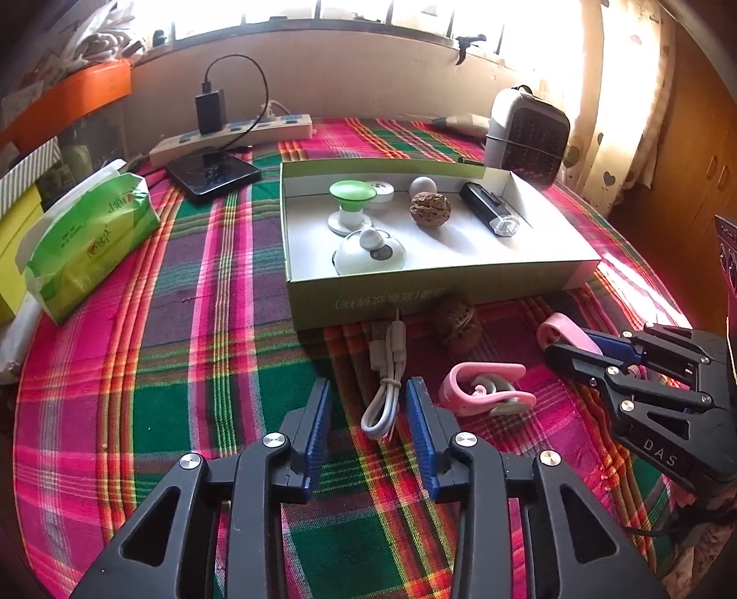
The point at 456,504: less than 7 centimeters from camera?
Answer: No.
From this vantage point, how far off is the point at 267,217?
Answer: The point at 267,217 sits about 21.0 centimeters away.
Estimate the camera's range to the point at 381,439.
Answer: Around 11.6 centimeters.
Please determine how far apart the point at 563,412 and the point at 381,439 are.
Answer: ~10.7 centimeters
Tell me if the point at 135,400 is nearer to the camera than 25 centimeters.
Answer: Yes.
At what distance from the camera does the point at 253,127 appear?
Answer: I'd estimate 30.7 centimeters.
